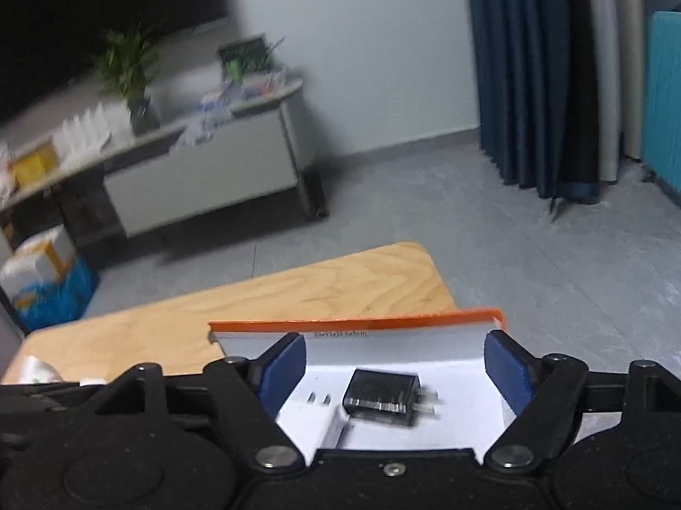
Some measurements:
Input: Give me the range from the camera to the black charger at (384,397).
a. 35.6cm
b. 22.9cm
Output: b
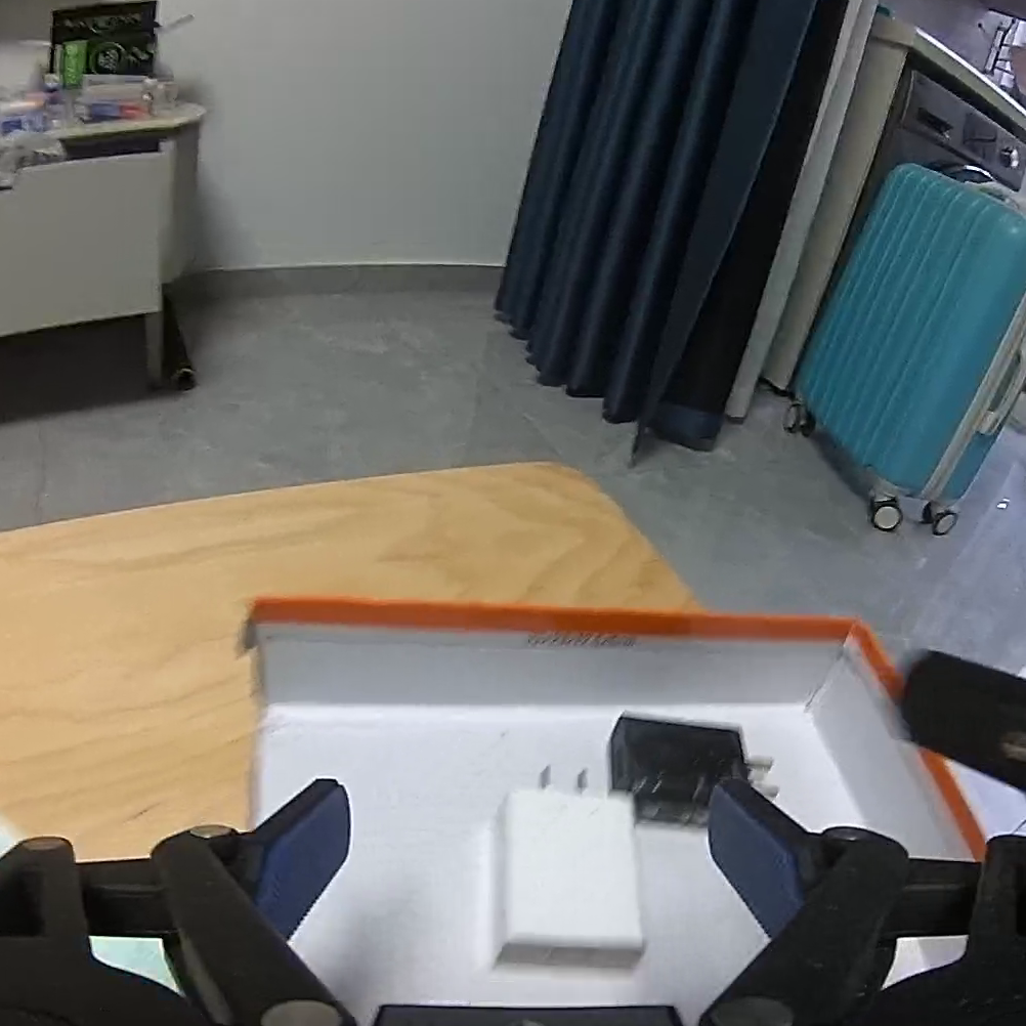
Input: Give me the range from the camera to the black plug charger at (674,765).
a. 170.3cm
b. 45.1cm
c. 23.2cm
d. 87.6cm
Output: c
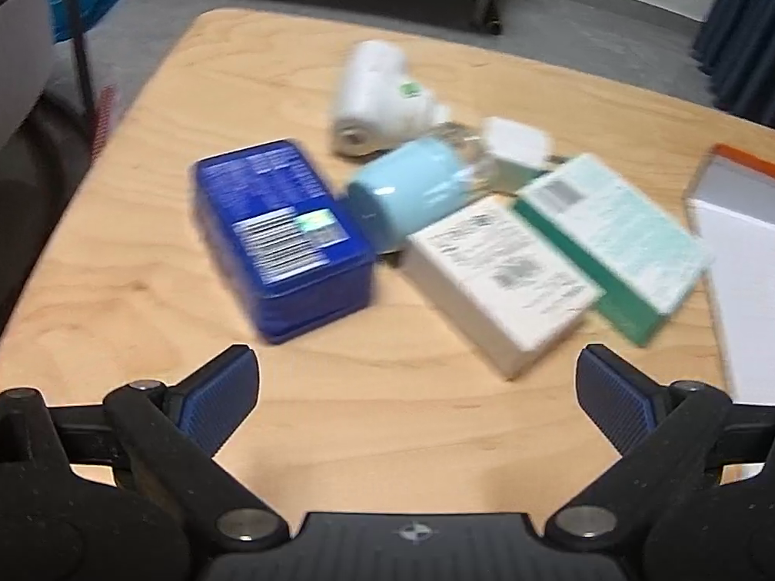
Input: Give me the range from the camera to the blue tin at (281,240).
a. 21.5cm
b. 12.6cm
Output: a
